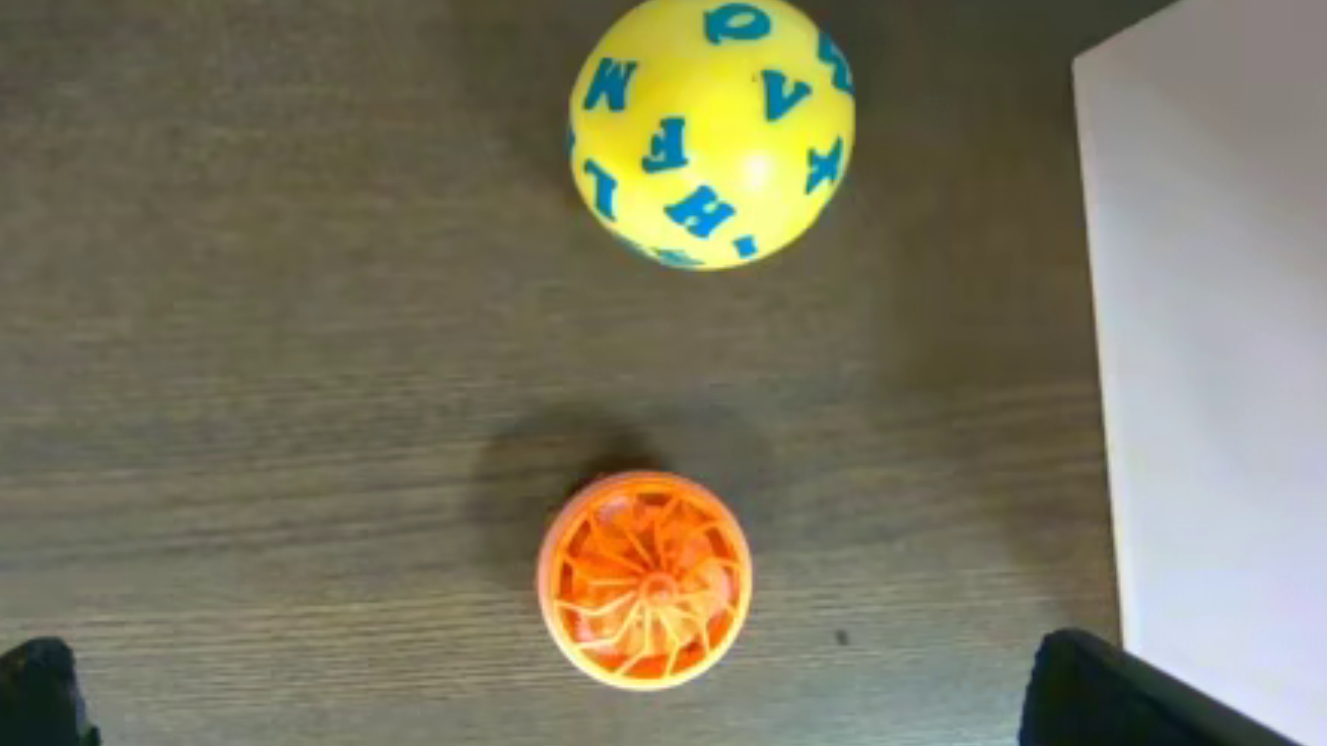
Express, in the camera's frame, the shift needed to bring the orange disc at (646, 561) to the location of the yellow letter ball at (716, 83): left/right, up/down, forward/back. Round it.
Right: 1 centimeter, up: 11 centimeters, back: 3 centimeters

Would the gripper, opening to 11 centimeters, be wide enough for the orange disc? True or false?
True

